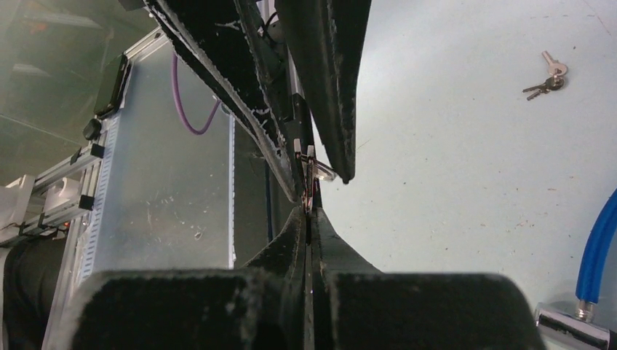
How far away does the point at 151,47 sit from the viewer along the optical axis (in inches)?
29.60

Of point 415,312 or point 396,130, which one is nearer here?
point 415,312

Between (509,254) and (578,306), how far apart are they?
5.5 centimetres

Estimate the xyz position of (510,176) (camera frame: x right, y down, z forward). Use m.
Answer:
(0.183, 0.001, 0.284)

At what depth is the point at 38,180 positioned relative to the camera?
0.785 m

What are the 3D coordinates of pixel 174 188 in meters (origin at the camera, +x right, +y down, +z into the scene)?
(-0.231, 0.021, 0.527)

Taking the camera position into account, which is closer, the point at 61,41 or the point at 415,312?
the point at 415,312

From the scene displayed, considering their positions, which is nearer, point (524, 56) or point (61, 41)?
point (524, 56)

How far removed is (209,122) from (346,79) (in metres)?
0.473

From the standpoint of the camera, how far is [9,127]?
4.415 ft

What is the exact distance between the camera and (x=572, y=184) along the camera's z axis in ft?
0.851

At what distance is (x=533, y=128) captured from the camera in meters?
0.288

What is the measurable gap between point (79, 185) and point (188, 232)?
42.3cm

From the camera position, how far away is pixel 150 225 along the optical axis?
0.525 meters

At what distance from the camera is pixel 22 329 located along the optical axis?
63.5 centimetres

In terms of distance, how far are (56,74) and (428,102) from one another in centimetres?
211.5

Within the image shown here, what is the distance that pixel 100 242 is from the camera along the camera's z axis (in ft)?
1.933

